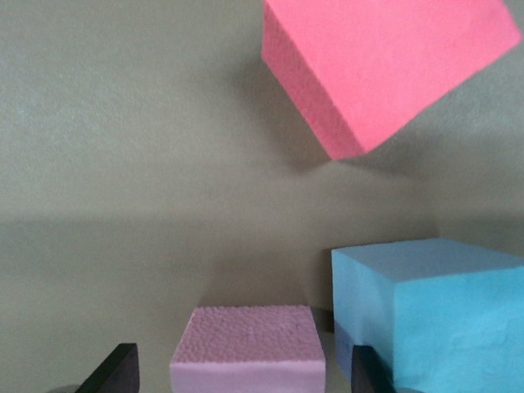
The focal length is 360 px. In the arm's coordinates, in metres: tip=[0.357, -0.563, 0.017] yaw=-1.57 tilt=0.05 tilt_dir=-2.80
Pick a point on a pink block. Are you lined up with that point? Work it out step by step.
Pink block: pixel (247, 367)
Where the gripper would land: (245, 365)
Offset right in the picture ≈ 0.002 m
Offset up in the picture ≈ 0.016 m
Picture right, in the arm's axes = (cos(yaw), sin(yaw)) = (cos(-1.57), sin(-1.57)) = (0.001, -1.000)
Picture up, in the arm's axes = (-sin(yaw), cos(yaw)) = (1.000, 0.001)
Move = offset right · picture right + offset up · picture up = 0.002 · (0.001, -1.000) + 0.016 · (1.000, 0.001) = (0.016, -0.002) m
New position = tip + move = (0.357, -0.563) + (0.016, -0.002) = (0.373, -0.565) m
Length of the move = √(0.016² + (-0.002)²) = 0.016 m
Lined up (within 0.02 m)? 0.016 < 0.02, so yes
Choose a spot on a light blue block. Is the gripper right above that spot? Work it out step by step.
Light blue block: pixel (448, 311)
Where the gripper would land: (245, 365)
Offset right in the picture ≈ 0.074 m
Offset up in the picture ≈ 0.036 m
Picture right, in the arm's axes = (cos(yaw), sin(yaw)) = (cos(-1.57), sin(-1.57)) = (0.001, -1.000)
Picture up, in the arm's axes = (-sin(yaw), cos(yaw)) = (1.000, 0.001)
Move = offset right · picture right + offset up · picture up = 0.074 · (0.001, -1.000) + 0.036 · (1.000, 0.001) = (0.036, -0.074) m
New position = tip + move = (0.357, -0.563) + (0.036, -0.074) = (0.393, -0.637) m
Length of the move = √(0.036² + (-0.074)²) = 0.082 m
Lined up (within 0.02 m)? 0.082 ≥ 0.02, so no
